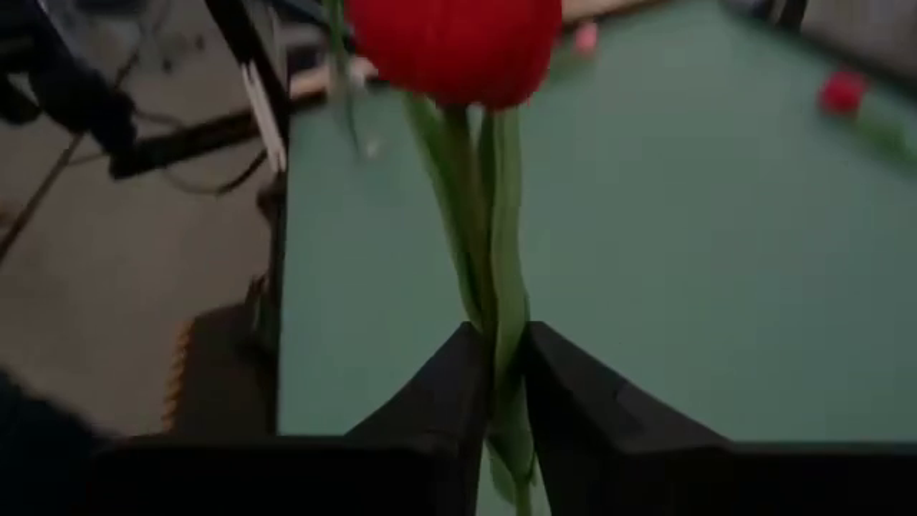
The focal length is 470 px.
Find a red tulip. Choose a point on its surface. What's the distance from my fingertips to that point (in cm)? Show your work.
Where the fingertips would meet: pixel (507, 339), depth ≈ 10.9 cm
Red tulip: pixel (846, 86), depth ≈ 50.8 cm
Forward = object depth - fingertip depth = 50.8 - 10.9 = 39.9 cm
Right of the fingertips ≈ 41.2 cm
Down from the fingertips ≈ -21.0 cm
Straight-line distance = √(forward² + right² + down²) = √(39.9² + 41.2² + (-21.0)²) = 61.1 cm
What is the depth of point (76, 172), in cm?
263.0
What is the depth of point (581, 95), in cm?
63.9
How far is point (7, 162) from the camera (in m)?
2.841
